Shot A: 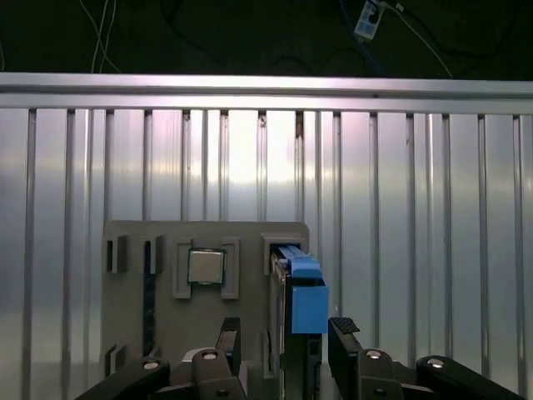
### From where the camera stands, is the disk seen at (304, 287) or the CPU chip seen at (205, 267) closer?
The disk.

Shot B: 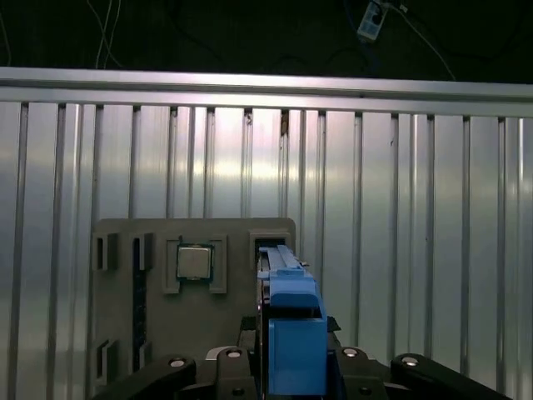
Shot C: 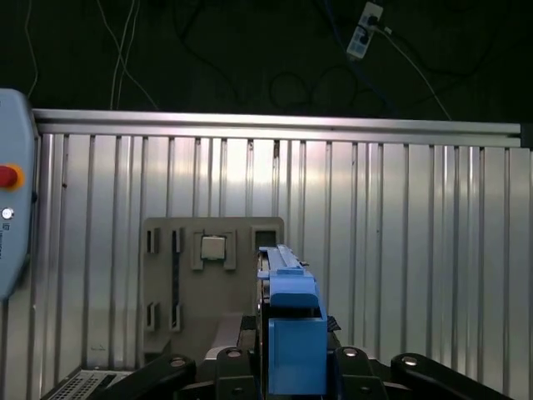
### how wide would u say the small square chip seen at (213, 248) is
0.035 m.

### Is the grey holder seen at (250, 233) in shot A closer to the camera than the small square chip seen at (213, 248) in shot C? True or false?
True.

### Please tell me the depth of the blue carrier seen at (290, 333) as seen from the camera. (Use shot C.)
0.115 m.

